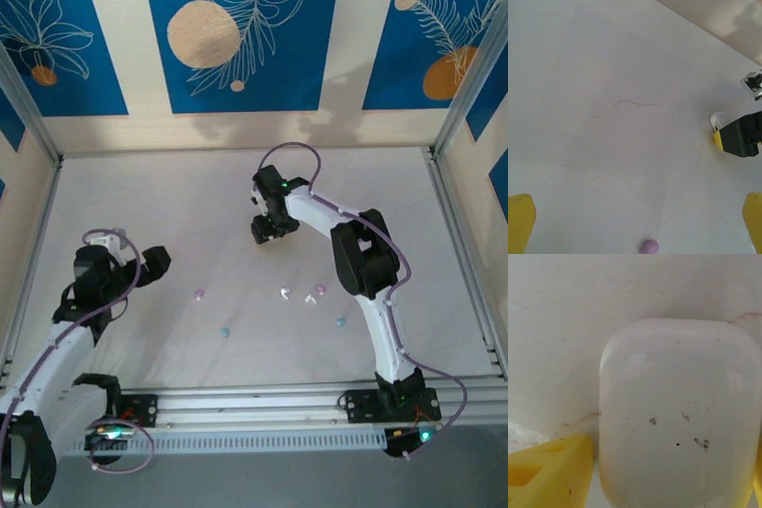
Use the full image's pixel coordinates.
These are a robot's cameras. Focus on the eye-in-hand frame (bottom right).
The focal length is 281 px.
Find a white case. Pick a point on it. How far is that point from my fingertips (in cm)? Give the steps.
Where the fingertips would meet: pixel (672, 448), depth ≈ 9.4 cm
White case: pixel (682, 419), depth ≈ 7.2 cm
Forward = object depth - fingertip depth = 7.2 - 9.4 = -2.2 cm
Right of the fingertips ≈ 0.2 cm
Down from the fingertips ≈ -1.5 cm
Distance = sqrt(forward^2 + right^2 + down^2) = sqrt((-2.2)^2 + 0.2^2 + (-1.5)^2) = 2.7 cm
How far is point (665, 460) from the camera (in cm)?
7.3
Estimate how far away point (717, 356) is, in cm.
7.0
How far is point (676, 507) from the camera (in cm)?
7.5
